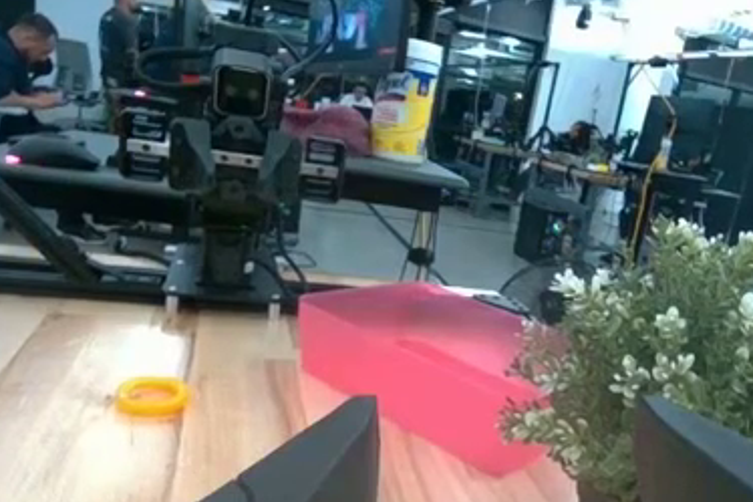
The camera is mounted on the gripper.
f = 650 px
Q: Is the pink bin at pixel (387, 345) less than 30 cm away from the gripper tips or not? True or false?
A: False.
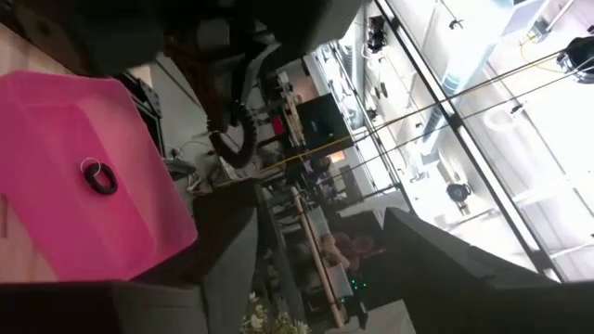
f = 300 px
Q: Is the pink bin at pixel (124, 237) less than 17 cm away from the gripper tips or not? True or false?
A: False.
